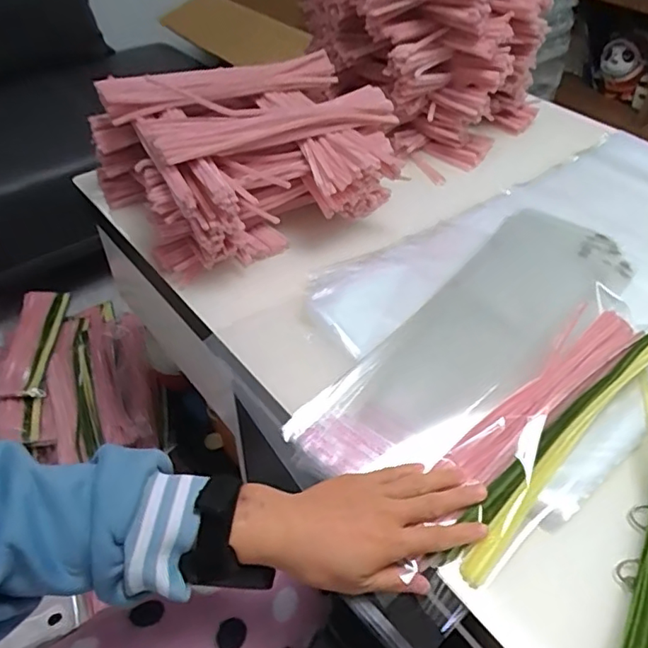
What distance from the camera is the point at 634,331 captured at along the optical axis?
51.9 cm

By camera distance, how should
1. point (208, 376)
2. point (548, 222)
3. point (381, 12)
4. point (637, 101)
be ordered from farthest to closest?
point (637, 101), point (208, 376), point (381, 12), point (548, 222)

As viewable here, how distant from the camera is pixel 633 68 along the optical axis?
2.33 m

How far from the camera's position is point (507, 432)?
46.1cm

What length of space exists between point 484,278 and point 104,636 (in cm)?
49.0

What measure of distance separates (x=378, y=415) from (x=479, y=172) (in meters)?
0.49

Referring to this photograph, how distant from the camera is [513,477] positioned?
443mm

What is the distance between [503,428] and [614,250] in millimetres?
333

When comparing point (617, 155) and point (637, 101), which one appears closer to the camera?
point (617, 155)

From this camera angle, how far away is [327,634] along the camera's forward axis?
0.81m

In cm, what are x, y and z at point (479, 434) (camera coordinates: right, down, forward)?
(12.9, 9.2, 46.3)

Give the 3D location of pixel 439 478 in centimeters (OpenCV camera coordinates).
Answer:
(9.0, 12.0, 43.5)

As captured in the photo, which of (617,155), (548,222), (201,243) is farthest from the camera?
(617,155)

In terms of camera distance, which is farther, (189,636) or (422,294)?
(422,294)

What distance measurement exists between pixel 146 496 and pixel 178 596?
64mm

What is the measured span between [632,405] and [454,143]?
0.50m

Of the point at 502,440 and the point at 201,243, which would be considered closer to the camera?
the point at 502,440

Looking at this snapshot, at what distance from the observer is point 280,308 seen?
0.59 m

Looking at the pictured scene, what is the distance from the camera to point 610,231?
2.324 ft

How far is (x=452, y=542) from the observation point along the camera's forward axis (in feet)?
1.32

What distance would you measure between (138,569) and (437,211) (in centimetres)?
57.3

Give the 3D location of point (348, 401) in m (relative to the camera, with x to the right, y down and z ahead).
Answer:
(0.022, 0.069, 0.500)

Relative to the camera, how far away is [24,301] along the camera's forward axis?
1.22 meters
